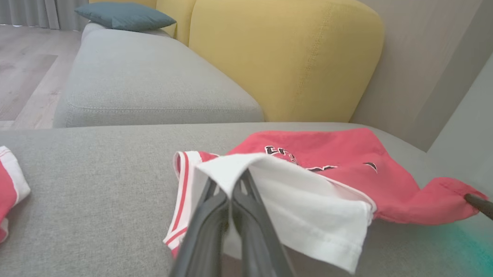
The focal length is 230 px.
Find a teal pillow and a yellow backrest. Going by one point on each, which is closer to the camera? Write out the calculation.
Teal pillow: pixel (119, 15), depth ≈ 135.5 cm
Yellow backrest: pixel (292, 42), depth ≈ 65.2 cm
Depths: 65.2 < 135.5
Closer to the camera: yellow backrest
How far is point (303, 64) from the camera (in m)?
0.636
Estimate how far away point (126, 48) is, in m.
0.891
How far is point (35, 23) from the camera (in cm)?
267.4
